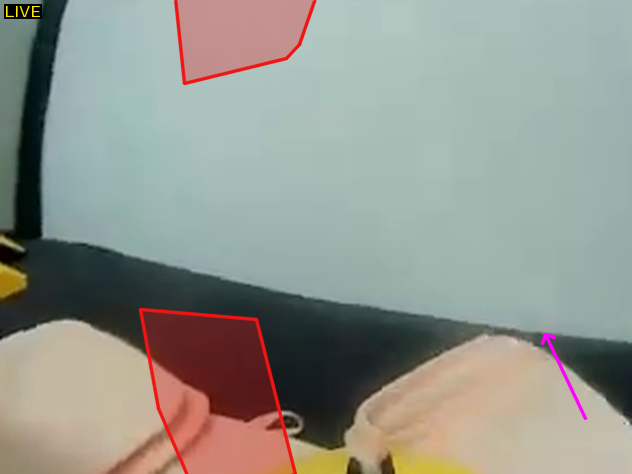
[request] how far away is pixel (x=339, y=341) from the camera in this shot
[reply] 45.2 centimetres
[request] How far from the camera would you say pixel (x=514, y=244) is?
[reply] 52.9 centimetres
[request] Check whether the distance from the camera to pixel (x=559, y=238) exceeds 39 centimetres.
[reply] yes
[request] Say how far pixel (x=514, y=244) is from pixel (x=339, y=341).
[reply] 25.6 centimetres
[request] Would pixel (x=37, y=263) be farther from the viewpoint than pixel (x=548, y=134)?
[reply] yes
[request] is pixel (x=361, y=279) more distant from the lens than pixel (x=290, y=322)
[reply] yes
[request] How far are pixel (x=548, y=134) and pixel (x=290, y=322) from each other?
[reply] 38.6 centimetres
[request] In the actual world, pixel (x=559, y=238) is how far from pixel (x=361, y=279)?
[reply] 26.9 centimetres
